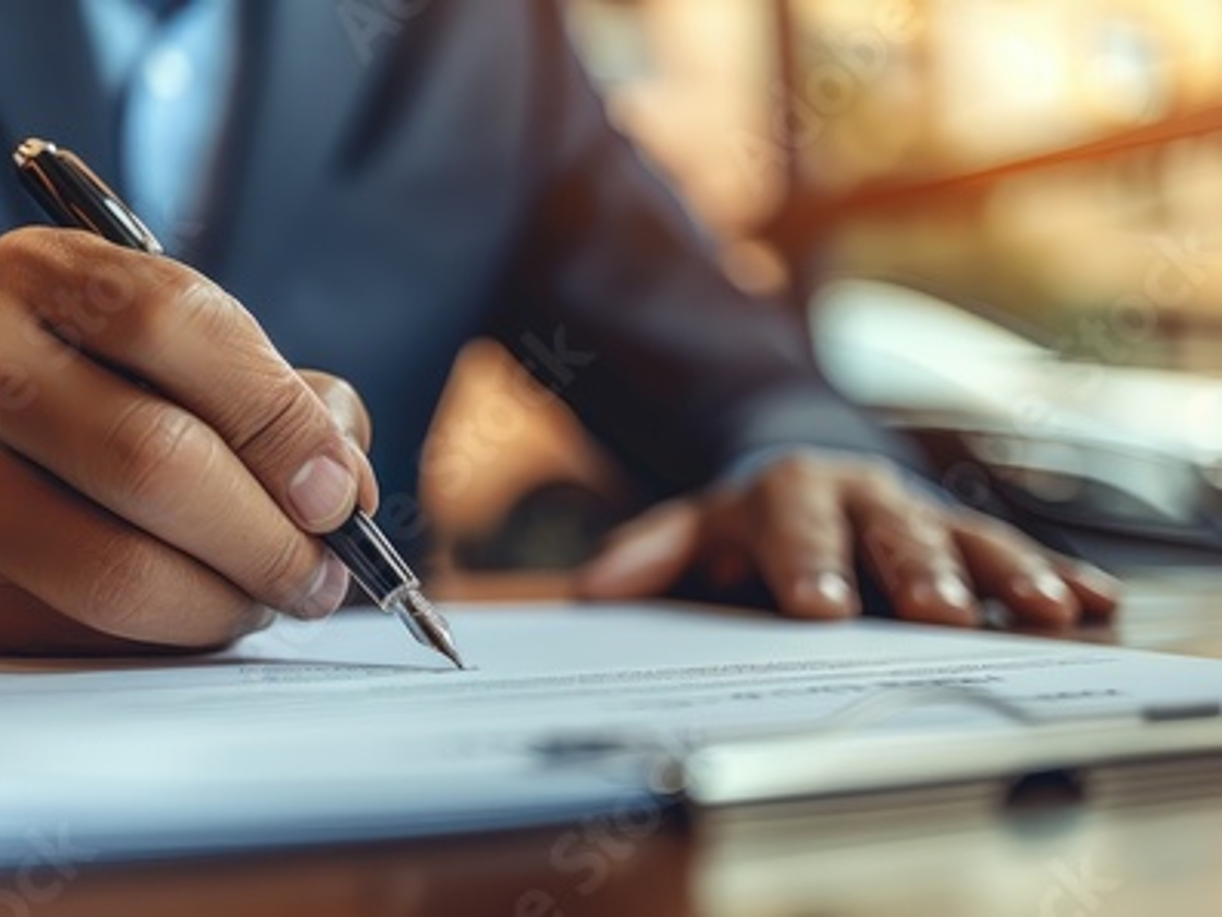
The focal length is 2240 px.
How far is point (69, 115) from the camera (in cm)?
63.2
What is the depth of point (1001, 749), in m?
0.352
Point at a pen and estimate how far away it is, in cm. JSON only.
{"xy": [127, 232], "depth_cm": 43.5}
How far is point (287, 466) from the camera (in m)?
0.419
